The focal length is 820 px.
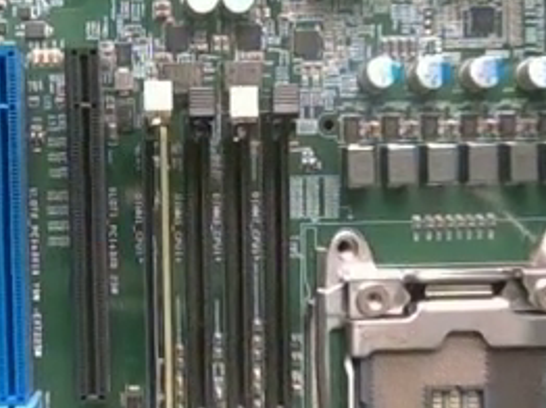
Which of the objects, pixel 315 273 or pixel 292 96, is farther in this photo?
pixel 315 273

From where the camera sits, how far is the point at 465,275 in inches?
8.91

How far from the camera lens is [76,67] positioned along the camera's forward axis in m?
0.199

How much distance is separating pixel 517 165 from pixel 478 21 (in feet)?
0.127

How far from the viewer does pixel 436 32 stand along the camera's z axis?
0.224 m

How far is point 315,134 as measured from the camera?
8.68 inches

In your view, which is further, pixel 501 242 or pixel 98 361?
pixel 501 242

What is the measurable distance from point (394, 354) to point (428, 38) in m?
0.083

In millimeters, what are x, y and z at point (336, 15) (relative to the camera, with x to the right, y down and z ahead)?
(16, -49, 220)

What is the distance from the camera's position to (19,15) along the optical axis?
0.204 m

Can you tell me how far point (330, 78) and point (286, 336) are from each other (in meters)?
0.069

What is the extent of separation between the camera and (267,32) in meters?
0.217

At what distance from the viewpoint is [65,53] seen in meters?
0.198

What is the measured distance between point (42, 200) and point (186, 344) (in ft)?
0.175

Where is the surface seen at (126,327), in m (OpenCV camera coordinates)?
(-0.039, 0.033, 0.215)

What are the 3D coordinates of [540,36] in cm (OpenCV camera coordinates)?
(6.9, -4.4, 23.0)

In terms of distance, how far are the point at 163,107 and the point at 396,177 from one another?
0.209ft

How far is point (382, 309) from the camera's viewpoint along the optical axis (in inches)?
8.65

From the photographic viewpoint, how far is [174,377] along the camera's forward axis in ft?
0.708

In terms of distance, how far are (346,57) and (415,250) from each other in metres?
0.054
